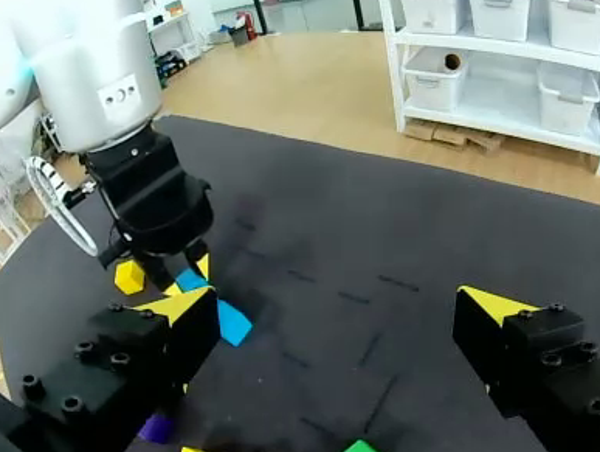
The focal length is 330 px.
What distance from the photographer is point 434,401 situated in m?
0.232

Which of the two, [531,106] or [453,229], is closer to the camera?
[453,229]

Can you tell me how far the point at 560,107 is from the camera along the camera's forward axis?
3.388 ft

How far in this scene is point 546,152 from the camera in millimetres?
1257

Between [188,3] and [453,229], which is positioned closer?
[453,229]

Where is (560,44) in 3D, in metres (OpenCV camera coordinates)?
(1.023, -0.693, 0.840)

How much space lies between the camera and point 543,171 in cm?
119.6

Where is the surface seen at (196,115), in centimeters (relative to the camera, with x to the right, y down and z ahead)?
(-90.9, -90.2, 259.1)

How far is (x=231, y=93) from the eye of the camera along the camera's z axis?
270.1cm

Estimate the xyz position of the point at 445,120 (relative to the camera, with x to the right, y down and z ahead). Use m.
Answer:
(0.719, -0.515, 1.451)

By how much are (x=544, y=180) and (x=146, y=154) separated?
1.535 meters

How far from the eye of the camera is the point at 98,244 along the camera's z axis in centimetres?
50.4

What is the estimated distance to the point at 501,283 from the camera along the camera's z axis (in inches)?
10.95

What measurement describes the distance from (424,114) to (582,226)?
1.406 m

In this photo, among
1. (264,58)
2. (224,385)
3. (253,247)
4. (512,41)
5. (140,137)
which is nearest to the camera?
(140,137)

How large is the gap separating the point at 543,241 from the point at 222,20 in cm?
485.7

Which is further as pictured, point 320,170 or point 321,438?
point 320,170

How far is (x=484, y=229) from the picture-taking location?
0.325 metres

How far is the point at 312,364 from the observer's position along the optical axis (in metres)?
0.290

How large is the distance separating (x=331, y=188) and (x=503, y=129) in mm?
1288

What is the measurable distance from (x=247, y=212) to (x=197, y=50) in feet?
13.891

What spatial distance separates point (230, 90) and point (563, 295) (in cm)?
295.6

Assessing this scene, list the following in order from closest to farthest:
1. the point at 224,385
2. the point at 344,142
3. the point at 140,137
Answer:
the point at 140,137 → the point at 224,385 → the point at 344,142
